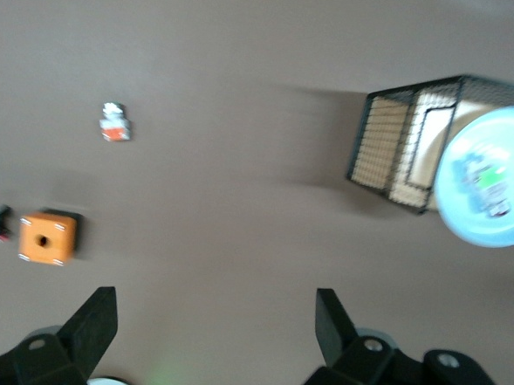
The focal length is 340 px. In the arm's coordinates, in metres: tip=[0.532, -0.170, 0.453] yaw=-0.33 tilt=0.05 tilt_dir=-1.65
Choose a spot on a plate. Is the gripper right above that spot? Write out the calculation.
Plate: at (474, 183)
Going straight down, the gripper lands at: (229, 179)
Gap right in the picture ~ 0.323 m
Gap up in the picture ~ 0.013 m
Picture right, in the arm's axes = (cos(yaw), sin(yaw)) = (cos(-0.33), sin(-0.33)) = (0.946, -0.324)
Picture up, in the arm's axes = (-sin(yaw), cos(yaw)) = (0.324, 0.946)
Move = gap right * picture right + gap up * picture up = 0.323 * (0.946, -0.324) + 0.013 * (0.324, 0.946) = (0.310, -0.092) m
Target = tip + move = (0.532, -0.170) + (0.310, -0.092) = (0.842, -0.262) m
Length of the move = sqrt(0.310**2 + (-0.092)**2) = 0.323 m
Lined up (within 0.02 m)? 0.323 >= 0.02, so no
